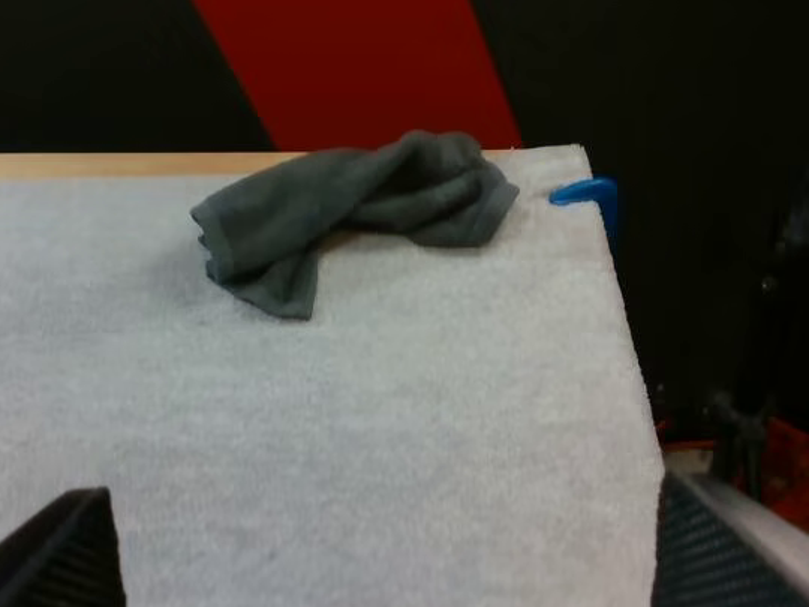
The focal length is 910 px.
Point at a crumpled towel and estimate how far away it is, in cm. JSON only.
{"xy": [343, 213], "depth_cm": 68.2}
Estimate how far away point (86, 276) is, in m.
0.69
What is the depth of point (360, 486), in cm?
52.8
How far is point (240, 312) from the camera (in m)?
0.65
